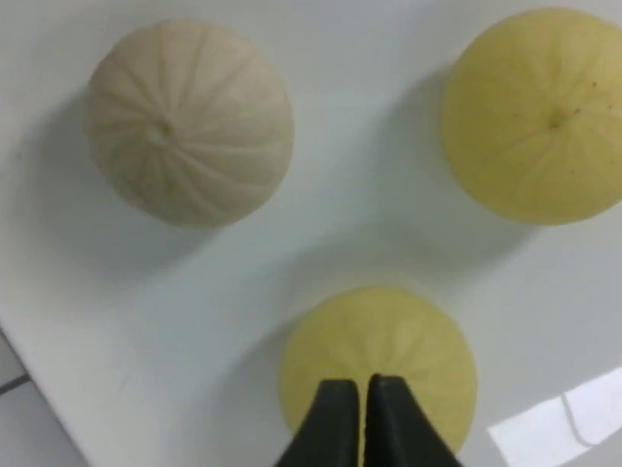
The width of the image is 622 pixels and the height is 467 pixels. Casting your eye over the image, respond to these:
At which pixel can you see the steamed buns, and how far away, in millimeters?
(188, 124), 153 millimeters

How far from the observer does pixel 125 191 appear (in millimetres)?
159

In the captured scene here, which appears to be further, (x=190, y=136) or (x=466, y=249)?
(x=466, y=249)

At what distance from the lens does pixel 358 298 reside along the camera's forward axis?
0.625ft

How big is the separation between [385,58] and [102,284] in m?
0.103

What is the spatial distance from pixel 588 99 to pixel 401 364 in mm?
76

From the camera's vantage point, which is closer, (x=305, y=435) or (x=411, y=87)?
(x=305, y=435)

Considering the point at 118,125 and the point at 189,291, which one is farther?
the point at 189,291

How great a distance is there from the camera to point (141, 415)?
0.679 ft

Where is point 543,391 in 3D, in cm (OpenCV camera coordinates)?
(7.3, 5.0, 21.6)

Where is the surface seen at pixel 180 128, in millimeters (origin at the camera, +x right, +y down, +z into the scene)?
(-28, -23, 152)

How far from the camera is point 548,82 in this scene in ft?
0.524

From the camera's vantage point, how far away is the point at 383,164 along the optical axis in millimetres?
201

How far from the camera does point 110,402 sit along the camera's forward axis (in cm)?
20.4

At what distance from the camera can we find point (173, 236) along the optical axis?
0.655 ft

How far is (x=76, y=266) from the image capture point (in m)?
0.199

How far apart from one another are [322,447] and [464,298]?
0.129m

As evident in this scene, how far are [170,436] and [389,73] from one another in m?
0.126
